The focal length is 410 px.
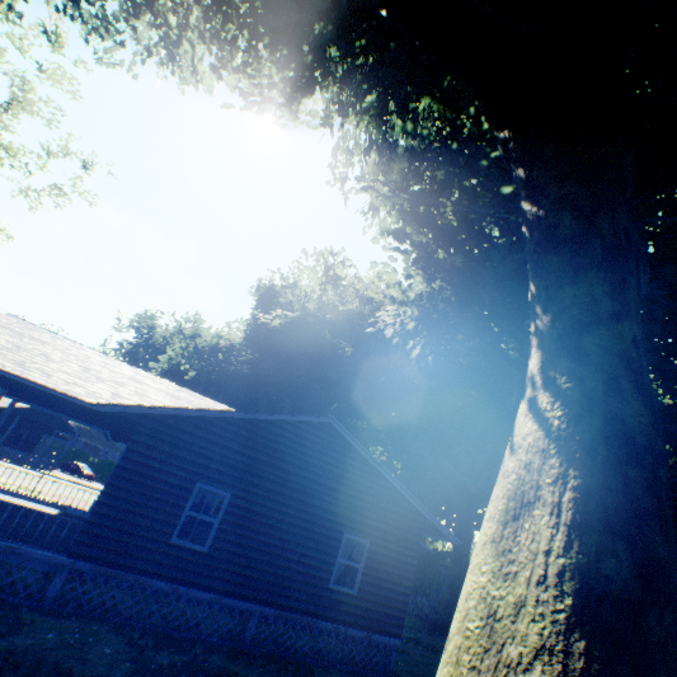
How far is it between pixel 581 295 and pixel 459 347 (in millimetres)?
16782

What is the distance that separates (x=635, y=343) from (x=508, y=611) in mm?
4626

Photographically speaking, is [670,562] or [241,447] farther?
[241,447]

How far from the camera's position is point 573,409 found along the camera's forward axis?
5936mm

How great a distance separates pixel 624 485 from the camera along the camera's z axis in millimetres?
5194

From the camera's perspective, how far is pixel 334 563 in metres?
13.0

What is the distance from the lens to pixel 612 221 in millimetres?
7459

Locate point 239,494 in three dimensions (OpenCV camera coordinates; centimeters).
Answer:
(-289, 461, 1229)

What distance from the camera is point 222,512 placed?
39.3 ft

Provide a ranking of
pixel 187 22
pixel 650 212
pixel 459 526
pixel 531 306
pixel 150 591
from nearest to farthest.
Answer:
1. pixel 531 306
2. pixel 150 591
3. pixel 650 212
4. pixel 187 22
5. pixel 459 526

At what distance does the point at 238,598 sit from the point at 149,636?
2.26 m

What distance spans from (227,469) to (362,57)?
48.4 feet

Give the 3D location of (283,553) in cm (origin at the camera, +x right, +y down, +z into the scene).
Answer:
(-160, 645, 1243)

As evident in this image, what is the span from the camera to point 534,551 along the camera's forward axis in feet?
17.6

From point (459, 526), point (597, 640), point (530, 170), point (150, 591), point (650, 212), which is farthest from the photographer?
point (459, 526)

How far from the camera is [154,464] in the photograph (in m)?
11.5

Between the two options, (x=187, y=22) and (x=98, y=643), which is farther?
(x=187, y=22)

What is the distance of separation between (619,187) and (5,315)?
18616 mm

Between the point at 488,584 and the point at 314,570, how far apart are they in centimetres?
838

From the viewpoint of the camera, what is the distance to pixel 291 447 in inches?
525

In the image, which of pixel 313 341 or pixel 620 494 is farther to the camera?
pixel 313 341

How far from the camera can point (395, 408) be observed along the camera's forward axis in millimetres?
27895

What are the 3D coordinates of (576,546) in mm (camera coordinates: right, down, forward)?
(2974, 2597, 4937)
